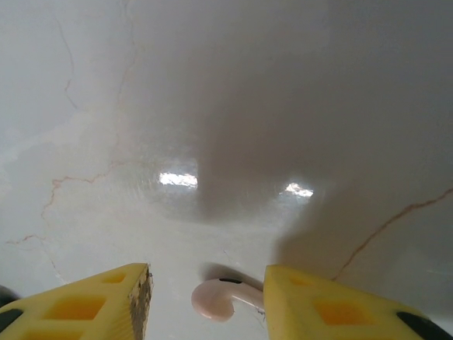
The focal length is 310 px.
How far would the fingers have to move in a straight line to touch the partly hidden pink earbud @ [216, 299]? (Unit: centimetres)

1.6 centimetres

